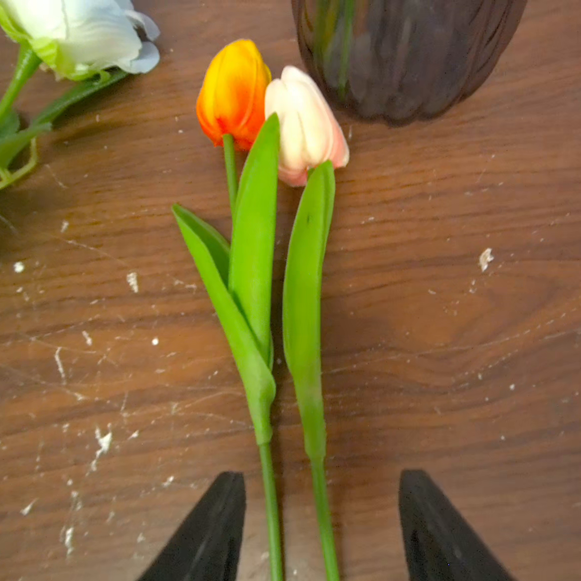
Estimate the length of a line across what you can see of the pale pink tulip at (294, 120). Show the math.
Actual size ≈ 4.2 cm
Edges: (274, 79), (316, 165)
Apparent size = √((316 - 274)² + (165 - 79)²) = 96 px
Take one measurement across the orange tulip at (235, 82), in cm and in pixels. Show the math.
Actual size ≈ 4.5 cm
Edges: (226, 134), (243, 40)
Apparent size = √((243 - 226)² + (134 - 40)²) = 96 px
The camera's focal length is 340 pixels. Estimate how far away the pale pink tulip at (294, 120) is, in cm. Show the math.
Depth = focal length · actual size / apparent size = 340 · 4.2 / 96 = 14.9 cm
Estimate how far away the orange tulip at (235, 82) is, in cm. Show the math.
Depth = focal length · actual size / apparent size = 340 · 4.5 / 96 = 15.9 cm
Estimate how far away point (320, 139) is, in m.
0.151
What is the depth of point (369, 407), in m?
0.152
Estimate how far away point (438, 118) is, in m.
0.181
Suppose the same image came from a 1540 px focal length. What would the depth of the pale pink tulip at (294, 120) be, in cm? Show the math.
Depth = focal length · actual size / apparent size = 1540 · 4.2 / 96 = 67.4 cm
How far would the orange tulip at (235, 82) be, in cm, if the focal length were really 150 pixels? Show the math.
Depth = focal length · actual size / apparent size = 150 · 4.5 / 96 = 7.0 cm
